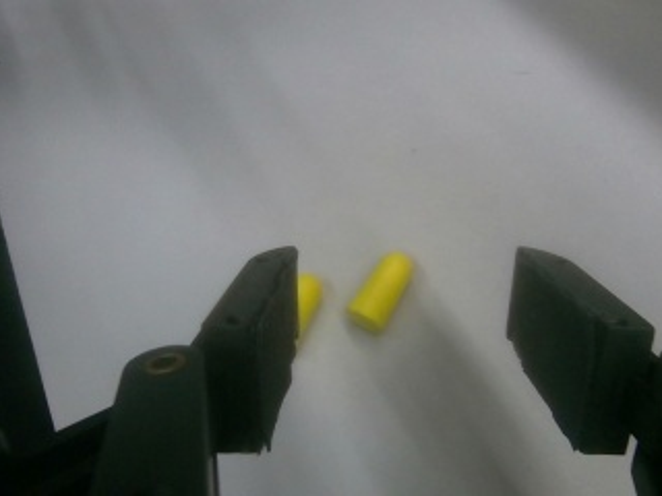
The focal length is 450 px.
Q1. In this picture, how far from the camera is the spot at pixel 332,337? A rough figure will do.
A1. 0.14 metres, roughly.

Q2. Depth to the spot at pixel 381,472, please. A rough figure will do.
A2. 0.12 metres or so.

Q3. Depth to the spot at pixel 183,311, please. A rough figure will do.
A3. I'd say 0.15 metres.

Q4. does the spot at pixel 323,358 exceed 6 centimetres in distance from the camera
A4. yes

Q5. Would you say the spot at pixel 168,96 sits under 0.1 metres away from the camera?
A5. no

